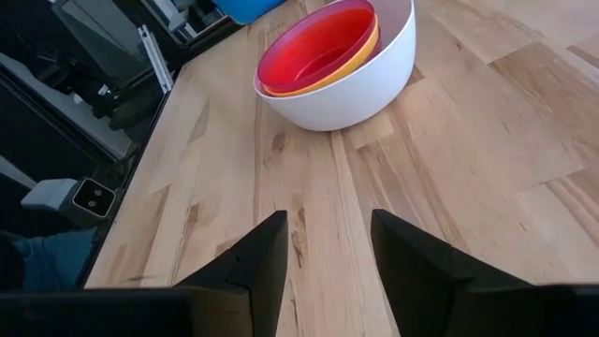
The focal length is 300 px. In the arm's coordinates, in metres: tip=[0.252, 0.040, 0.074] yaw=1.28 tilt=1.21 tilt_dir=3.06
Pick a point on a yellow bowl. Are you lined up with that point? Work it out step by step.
Yellow bowl: at (329, 79)
Going straight down, the gripper lands at: (404, 309)
Gap right in the image ≈ -0.003 m
Gap up in the image ≈ 0.156 m
Image right, in the arm's axes = (cos(yaw), sin(yaw)) = (cos(1.28), sin(1.28)) = (0.287, 0.958)
Image up, in the arm's axes = (-sin(yaw), cos(yaw)) = (-0.958, 0.287)
Move = gap right × image right + gap up × image up = -0.003 × (0.287, 0.958) + 0.156 × (-0.958, 0.287) = (-0.150, 0.042) m
Target = tip + move = (0.252, 0.040) + (-0.150, 0.042) = (0.102, 0.082) m
Distance to move = √((-0.150)² + 0.042²) = 0.156 m
Lined up (within 0.02 m)? 0.156 ≥ 0.02, so no
